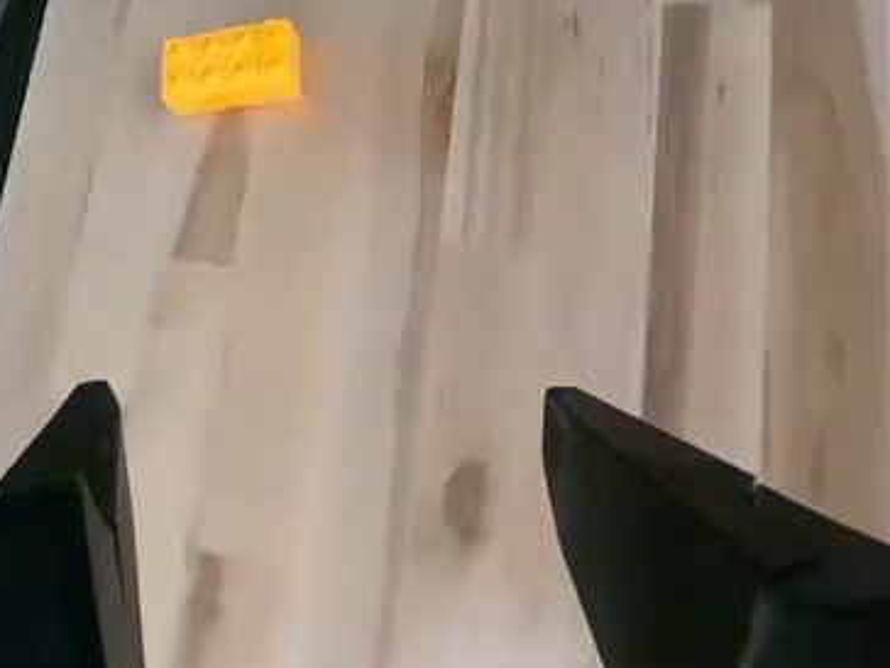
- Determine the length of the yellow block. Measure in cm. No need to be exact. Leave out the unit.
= 7
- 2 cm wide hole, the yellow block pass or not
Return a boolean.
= false
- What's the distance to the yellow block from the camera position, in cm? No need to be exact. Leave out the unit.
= 37
